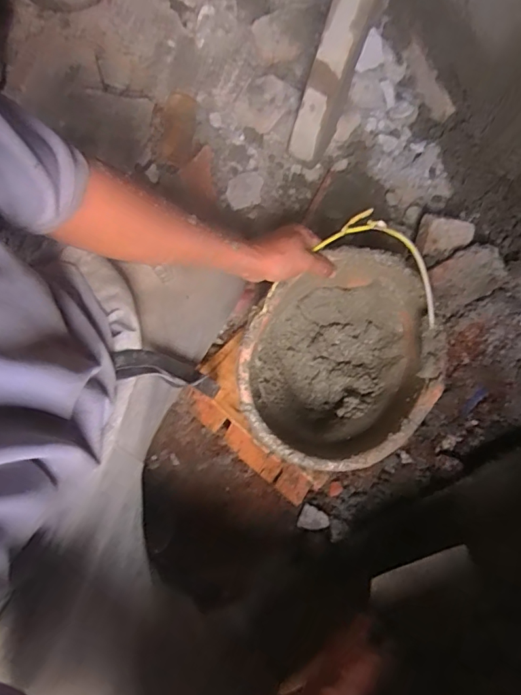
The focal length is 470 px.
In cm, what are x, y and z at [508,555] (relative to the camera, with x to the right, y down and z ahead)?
(33.8, 28.3, 64.2)

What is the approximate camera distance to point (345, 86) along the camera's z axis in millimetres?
653

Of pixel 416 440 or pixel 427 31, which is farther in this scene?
pixel 427 31

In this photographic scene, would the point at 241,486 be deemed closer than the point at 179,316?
No

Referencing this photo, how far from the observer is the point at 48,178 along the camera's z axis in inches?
14.49

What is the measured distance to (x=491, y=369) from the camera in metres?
0.75

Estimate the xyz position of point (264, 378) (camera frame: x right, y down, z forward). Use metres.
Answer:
(0.005, 0.043, 0.649)

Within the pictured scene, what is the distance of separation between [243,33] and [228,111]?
14.5cm

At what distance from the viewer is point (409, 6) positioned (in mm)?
815

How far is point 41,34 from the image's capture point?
82.4cm

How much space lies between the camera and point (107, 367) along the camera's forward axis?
1.604ft

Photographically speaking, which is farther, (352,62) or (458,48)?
(458,48)

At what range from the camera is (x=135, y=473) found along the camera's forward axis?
20.60 inches

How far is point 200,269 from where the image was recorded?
615 millimetres

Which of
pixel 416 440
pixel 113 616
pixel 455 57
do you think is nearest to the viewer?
pixel 113 616

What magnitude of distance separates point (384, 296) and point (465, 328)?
0.641 feet

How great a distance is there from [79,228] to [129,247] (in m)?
0.05

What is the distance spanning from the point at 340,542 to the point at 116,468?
37.2 cm

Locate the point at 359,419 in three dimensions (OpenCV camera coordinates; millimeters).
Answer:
(134, 97, 639)

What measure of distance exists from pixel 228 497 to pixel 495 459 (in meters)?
0.41

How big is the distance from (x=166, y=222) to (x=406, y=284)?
0.32 meters

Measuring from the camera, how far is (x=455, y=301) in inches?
29.51

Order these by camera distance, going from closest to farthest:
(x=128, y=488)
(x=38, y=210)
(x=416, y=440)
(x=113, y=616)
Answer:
(x=38, y=210)
(x=113, y=616)
(x=128, y=488)
(x=416, y=440)
